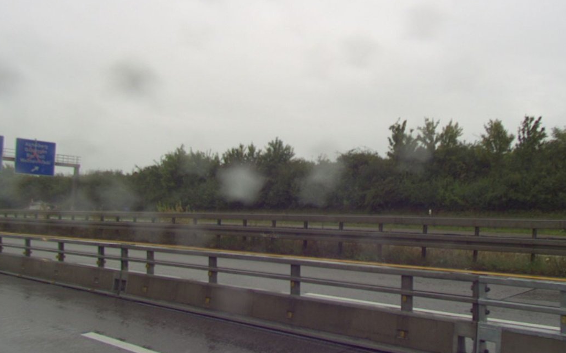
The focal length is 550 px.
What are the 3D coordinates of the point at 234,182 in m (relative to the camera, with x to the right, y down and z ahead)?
(-4.98, 0.68, 56.70)

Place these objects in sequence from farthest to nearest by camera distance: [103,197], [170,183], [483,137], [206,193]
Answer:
1. [103,197]
2. [170,183]
3. [206,193]
4. [483,137]

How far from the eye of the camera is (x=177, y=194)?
63.1 m

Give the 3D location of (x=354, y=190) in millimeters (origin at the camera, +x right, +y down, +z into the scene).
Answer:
(6010, 1152, 45419)

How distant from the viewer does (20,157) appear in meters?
68.5

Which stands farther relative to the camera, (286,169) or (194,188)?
(194,188)

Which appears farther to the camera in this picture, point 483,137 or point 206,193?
point 206,193

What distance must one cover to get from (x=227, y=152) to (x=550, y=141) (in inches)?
1299

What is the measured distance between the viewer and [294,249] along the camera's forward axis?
649 inches

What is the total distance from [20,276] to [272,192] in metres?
40.2

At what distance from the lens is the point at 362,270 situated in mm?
12392

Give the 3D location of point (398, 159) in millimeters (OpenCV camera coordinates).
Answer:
(9636, -1375, 45350)

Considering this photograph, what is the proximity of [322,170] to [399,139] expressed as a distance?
7.78 meters

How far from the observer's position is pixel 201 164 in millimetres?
62279

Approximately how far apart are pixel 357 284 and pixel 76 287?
5.04m

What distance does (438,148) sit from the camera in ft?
149

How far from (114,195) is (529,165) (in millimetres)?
49512

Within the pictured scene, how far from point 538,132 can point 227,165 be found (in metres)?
32.5

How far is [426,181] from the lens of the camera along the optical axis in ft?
139

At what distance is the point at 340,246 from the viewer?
50.4 feet

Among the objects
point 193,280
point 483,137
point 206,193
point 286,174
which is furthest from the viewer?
point 206,193

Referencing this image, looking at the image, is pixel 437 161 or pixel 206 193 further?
pixel 206 193

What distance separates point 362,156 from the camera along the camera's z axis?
160 ft
